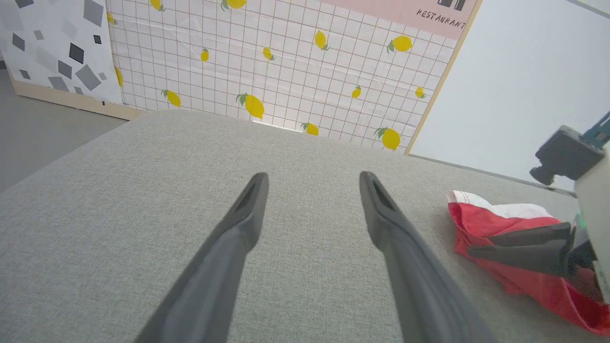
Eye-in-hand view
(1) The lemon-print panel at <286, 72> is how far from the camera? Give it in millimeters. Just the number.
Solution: 880
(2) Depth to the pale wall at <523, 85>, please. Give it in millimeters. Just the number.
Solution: 952
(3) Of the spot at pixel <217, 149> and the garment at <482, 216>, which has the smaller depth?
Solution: garment at <482, 216>
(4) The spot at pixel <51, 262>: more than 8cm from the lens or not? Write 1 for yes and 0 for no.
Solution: 1
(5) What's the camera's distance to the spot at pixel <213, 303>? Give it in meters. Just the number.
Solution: 0.059
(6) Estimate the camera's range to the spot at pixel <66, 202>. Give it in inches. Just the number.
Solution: 9.0
